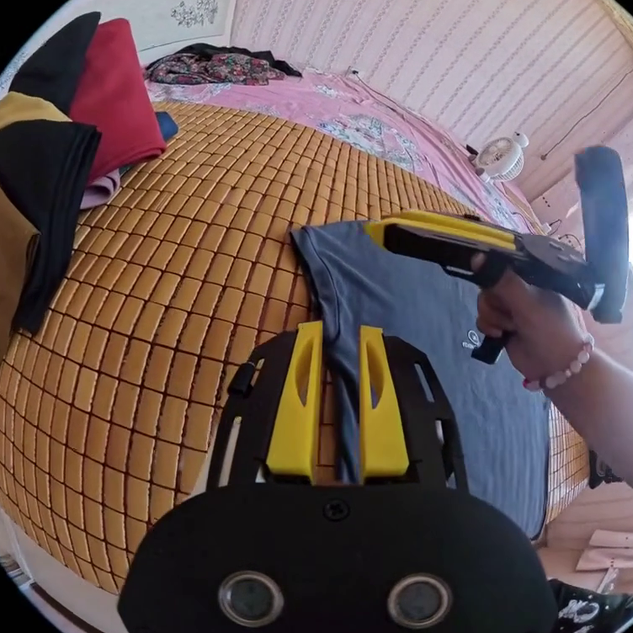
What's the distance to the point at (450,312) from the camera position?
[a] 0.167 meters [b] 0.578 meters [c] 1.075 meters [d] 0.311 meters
d
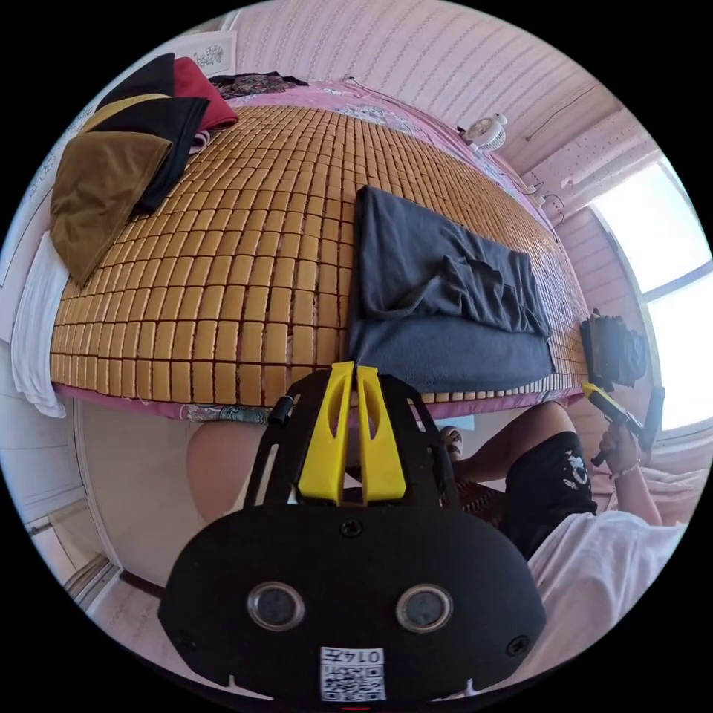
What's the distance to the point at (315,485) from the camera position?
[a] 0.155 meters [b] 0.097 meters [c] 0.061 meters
c
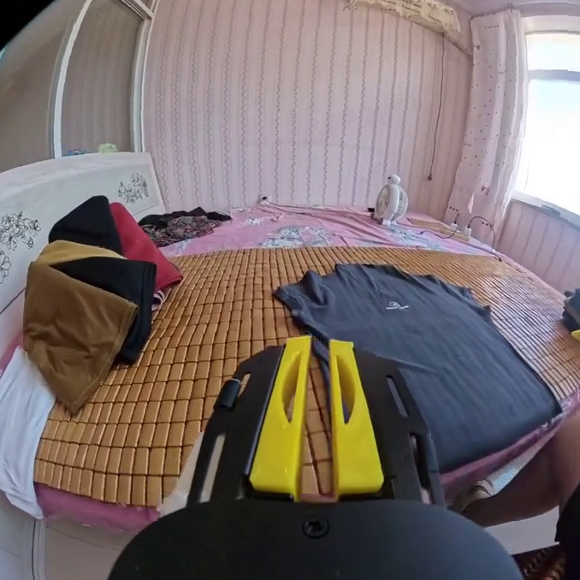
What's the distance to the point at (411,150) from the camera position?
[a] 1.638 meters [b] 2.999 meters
a
